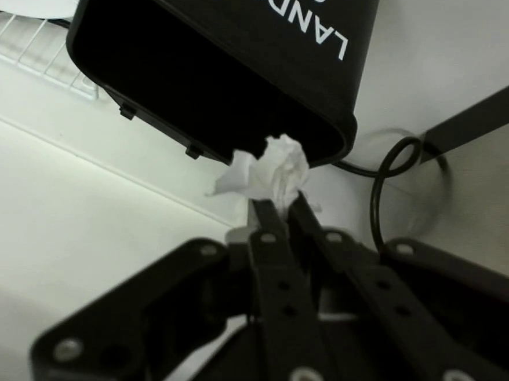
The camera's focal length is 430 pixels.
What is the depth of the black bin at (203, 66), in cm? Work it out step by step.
Actual size ≈ 19.9 cm
Endpoints: (76, 66), (363, 66)
Size in pixels = 363 − 76 = 287 px
Depth = focal length × actual size ÷ size in pixels = 430 × 19.9 ÷ 287 = 29.8 cm
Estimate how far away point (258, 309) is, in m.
0.091
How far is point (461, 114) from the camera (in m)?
0.432
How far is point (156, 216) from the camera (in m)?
0.535
